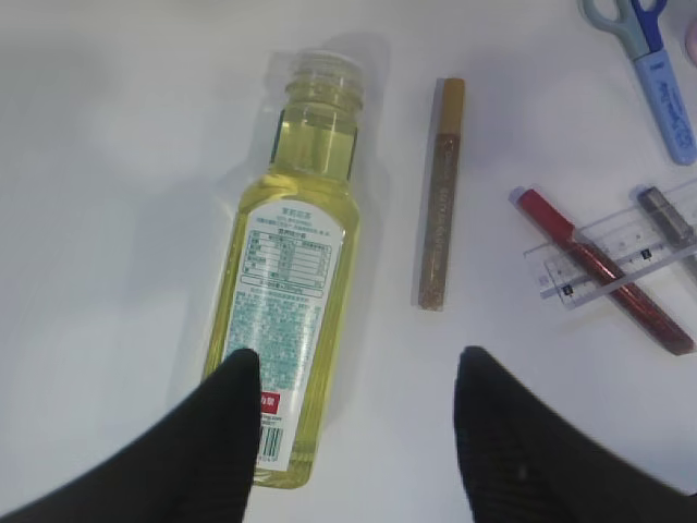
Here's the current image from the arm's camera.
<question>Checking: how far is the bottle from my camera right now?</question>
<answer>239 millimetres.</answer>
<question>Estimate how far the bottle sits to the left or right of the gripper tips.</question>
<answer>29 millimetres to the left.</answer>
